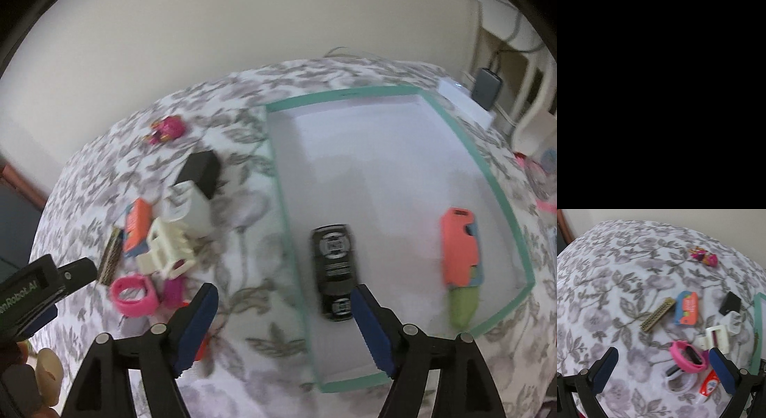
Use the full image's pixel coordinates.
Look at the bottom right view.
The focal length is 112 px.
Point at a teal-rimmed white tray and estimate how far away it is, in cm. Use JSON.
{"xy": [757, 319], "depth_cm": 20.4}
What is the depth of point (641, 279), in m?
0.251
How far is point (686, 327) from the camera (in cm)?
21.1
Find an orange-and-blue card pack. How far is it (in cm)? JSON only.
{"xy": [686, 308], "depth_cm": 20.4}
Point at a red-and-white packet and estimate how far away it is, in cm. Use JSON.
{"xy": [709, 385], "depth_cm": 15.6}
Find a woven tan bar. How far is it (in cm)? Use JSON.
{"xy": [656, 314], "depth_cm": 20.0}
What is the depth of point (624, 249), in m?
0.298
